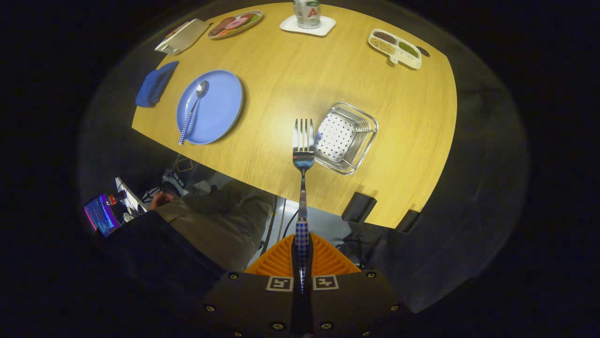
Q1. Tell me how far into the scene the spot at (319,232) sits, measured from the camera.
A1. The spot at (319,232) sits about 128.3cm away.

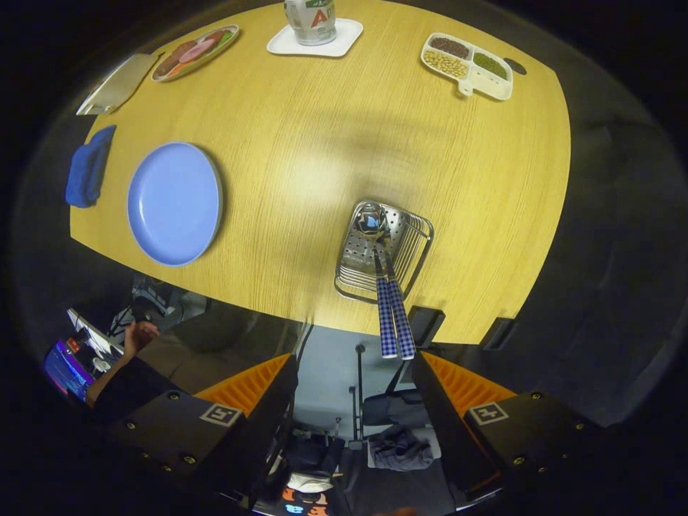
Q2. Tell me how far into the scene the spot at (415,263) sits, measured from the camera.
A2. The spot at (415,263) sits about 31.7cm away.

